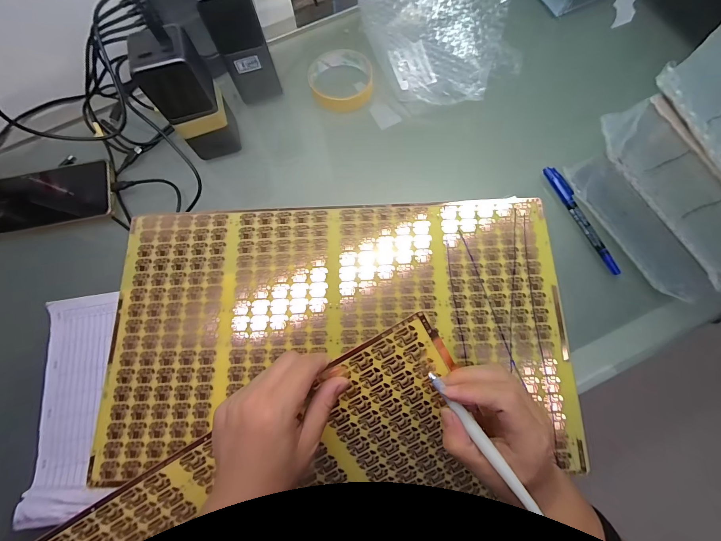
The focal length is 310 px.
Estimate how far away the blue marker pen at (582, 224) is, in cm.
35.1
